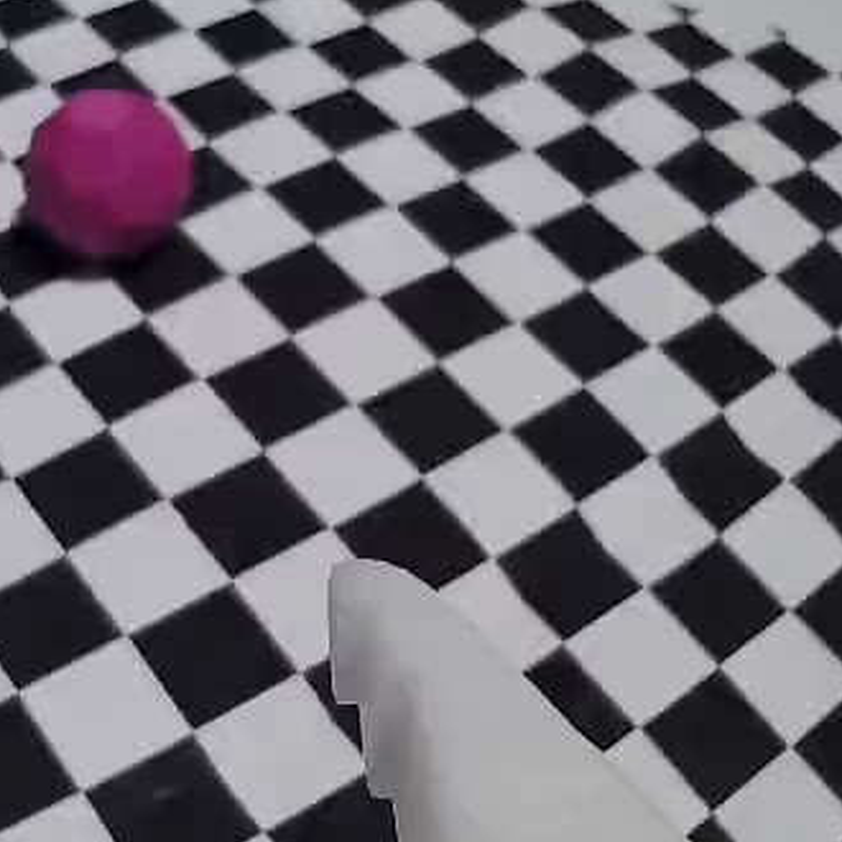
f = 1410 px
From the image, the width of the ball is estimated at 3.4 cm.
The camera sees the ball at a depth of 26.3 cm.
